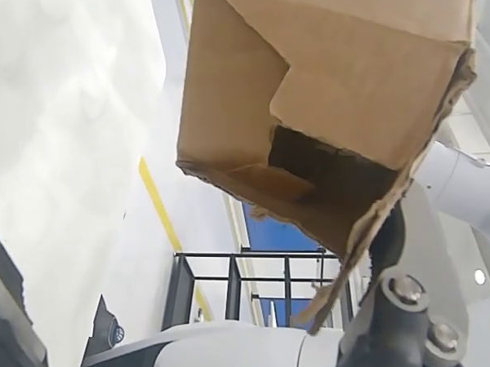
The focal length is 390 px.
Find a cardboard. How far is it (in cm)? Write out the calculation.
Position in the image: (323, 77)
Edges: (190, 36), (412, 172)
Apparent span = sqrt((412 - 190)^2 + (172 - 36)^2) = 260 px
Physical span: about 7.5 cm
Depth = focal length * physical span / apparent span = 390 * 7.5 / 260 = 11.2 cm
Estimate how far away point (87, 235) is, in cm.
39.1
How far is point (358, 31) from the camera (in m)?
0.102
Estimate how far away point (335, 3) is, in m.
0.108
